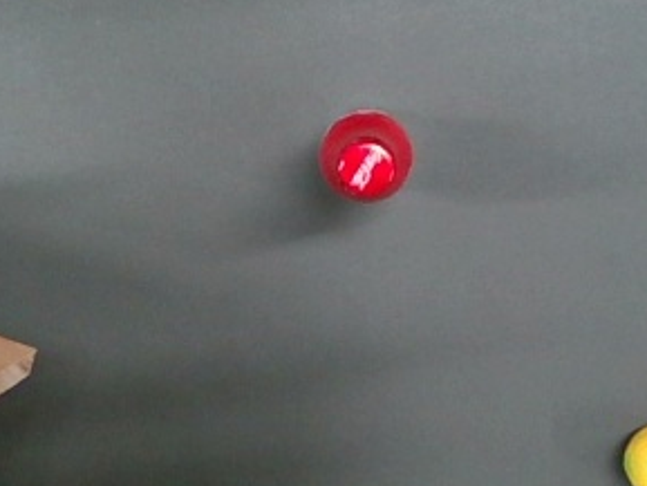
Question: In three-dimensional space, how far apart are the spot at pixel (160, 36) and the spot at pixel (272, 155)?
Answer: 111 millimetres

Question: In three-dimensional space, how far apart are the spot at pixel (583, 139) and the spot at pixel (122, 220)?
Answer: 328 millimetres

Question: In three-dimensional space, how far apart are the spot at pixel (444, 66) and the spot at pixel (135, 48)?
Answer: 212 millimetres

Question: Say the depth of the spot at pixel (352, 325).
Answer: 622 millimetres

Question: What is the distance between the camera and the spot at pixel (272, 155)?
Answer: 604 millimetres

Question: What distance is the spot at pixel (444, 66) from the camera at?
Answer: 590 millimetres

